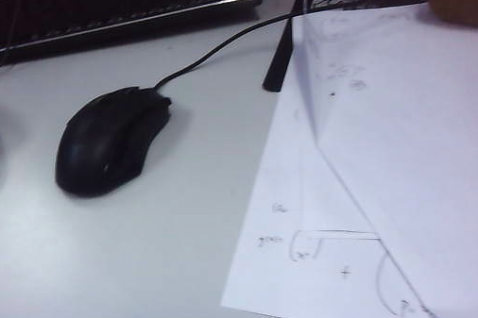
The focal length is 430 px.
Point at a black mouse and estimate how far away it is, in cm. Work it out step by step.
Pixel: (107, 138)
Opposite edges: (70, 119), (145, 158)
Span in pixels = sqrt((145 - 70)**2 + (158 - 119)**2) = 85 px
Physical span ~ 6.2 cm
Depth = focal length * physical span / span in pixels = 430 * 6.2 / 85 = 31.4 cm
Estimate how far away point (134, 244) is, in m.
0.26
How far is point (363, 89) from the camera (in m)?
0.34
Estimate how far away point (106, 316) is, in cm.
23.1
